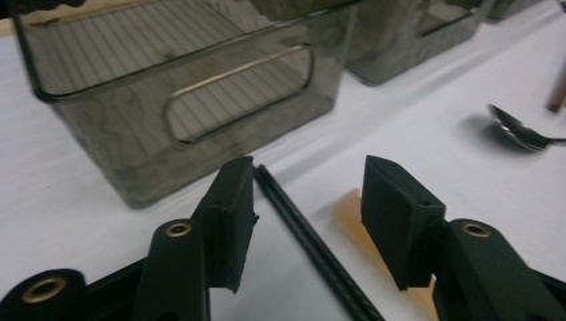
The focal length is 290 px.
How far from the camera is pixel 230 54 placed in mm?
126

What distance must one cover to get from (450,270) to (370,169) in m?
0.038

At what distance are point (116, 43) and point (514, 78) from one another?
1.143 ft

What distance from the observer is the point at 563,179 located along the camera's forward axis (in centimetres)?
18.1

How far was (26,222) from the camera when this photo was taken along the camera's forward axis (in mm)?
152

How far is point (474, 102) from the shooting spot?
224 millimetres

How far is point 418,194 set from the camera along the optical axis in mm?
75

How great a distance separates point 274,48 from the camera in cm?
13.9

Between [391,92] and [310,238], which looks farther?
[391,92]

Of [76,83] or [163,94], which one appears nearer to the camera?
[163,94]

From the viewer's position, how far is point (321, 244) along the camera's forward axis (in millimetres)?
150

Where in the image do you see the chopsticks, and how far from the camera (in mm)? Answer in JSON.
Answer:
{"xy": [303, 232], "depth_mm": 153}

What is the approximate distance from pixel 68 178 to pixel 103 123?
8.5 cm

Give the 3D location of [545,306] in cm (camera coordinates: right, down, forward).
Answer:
(4.3, 2.4, 4.7)

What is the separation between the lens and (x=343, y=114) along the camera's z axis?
0.211 m

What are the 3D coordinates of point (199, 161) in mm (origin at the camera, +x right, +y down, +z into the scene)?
(-46, 0, 159)

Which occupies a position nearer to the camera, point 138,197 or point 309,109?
point 138,197

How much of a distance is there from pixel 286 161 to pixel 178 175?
0.065 meters
